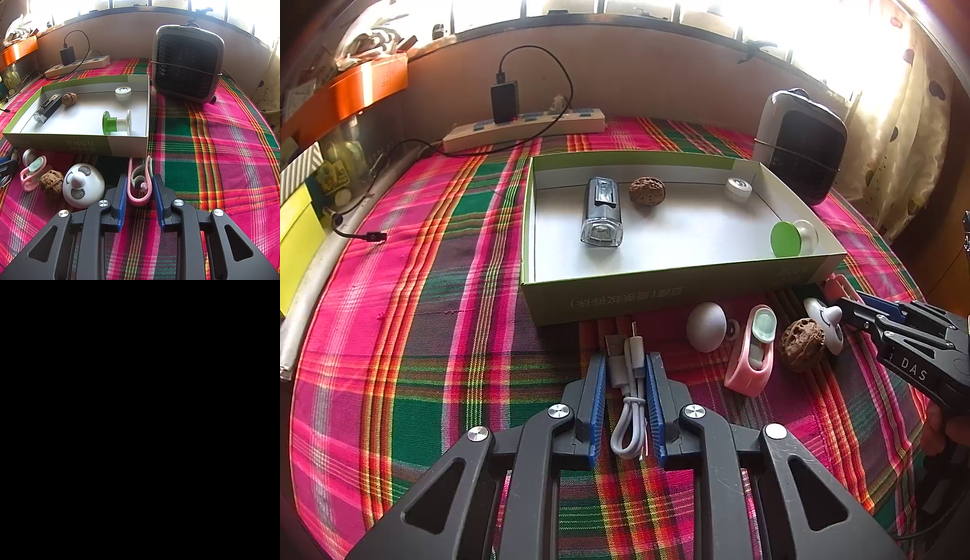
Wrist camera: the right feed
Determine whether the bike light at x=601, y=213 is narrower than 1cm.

no

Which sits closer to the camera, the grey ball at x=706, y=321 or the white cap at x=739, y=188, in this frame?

the grey ball

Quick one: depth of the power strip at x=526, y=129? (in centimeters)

31.5cm

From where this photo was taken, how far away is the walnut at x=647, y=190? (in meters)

0.200m

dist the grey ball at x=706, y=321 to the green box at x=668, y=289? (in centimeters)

2.6cm

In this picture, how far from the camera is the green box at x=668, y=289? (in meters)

0.137m

